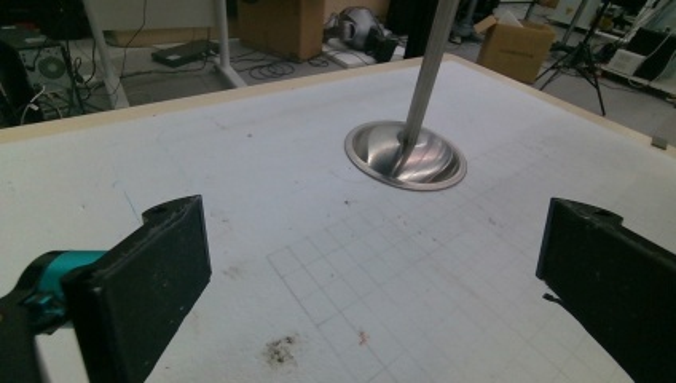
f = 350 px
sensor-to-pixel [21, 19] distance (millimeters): 2044
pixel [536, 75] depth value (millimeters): 2510
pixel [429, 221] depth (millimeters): 337
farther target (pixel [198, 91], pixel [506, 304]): pixel [198, 91]
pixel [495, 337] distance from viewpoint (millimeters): 248
